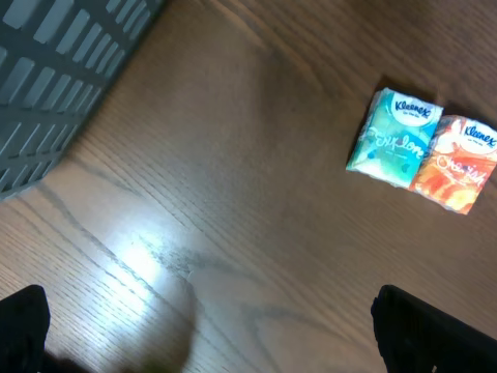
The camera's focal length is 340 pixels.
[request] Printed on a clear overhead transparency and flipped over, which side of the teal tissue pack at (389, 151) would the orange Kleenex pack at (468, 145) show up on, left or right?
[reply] left
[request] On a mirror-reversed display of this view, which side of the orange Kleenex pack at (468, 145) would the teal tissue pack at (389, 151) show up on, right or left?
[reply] right
